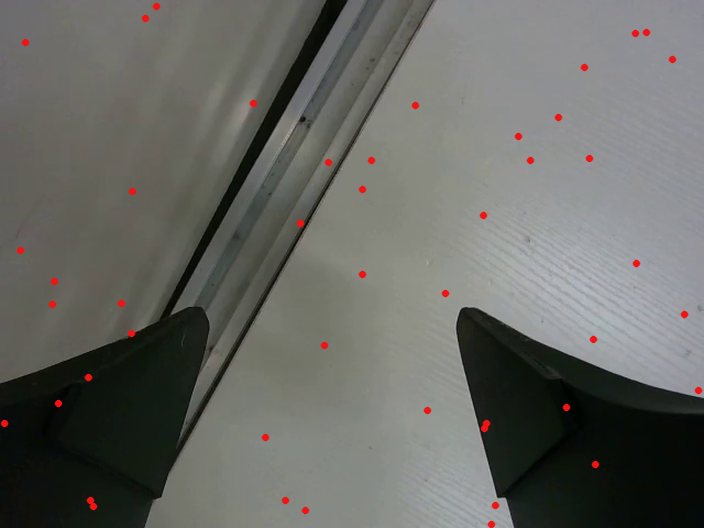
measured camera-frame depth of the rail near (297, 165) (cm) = 22.4
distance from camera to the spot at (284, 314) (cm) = 22.5
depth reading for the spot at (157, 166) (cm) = 21.7
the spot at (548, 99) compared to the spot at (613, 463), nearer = spot at (613, 463)
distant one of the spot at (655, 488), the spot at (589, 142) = spot at (589, 142)
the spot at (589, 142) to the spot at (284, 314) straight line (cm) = 17.9
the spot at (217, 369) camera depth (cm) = 23.0
